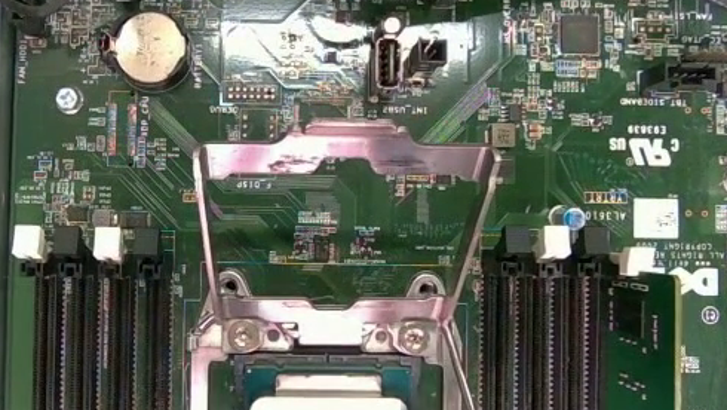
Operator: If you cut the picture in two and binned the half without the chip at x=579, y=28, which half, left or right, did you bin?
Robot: left
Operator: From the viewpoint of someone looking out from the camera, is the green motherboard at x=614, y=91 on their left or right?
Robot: right
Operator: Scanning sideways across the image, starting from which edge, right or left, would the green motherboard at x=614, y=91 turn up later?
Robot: left
